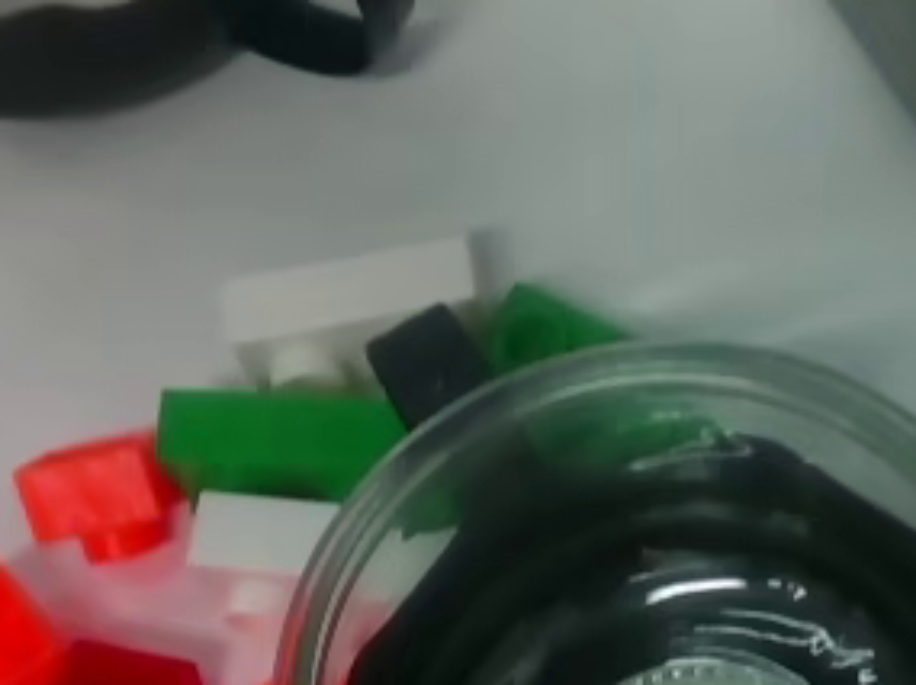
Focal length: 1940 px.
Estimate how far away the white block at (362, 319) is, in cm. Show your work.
Actual size ≈ 3.0 cm
Edge pixels: (229, 345), (469, 300)
Size in the image = √((469 − 229)² + (345 − 300)²) = 244 px
Distance = focal length × actual size / size in the image = 1940 × 3.0 / 244 = 23.9 cm
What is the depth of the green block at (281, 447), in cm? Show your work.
Actual size ≈ 1.2 cm
Edge pixels: (281, 492), (283, 393)
Size in the image = √((283 − 281)² + (492 − 393)²) = 99 px
Distance = focal length × actual size / size in the image = 1940 × 1.2 / 99 = 23.5 cm
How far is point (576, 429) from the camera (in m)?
0.211
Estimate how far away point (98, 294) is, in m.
0.263
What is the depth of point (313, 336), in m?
0.244
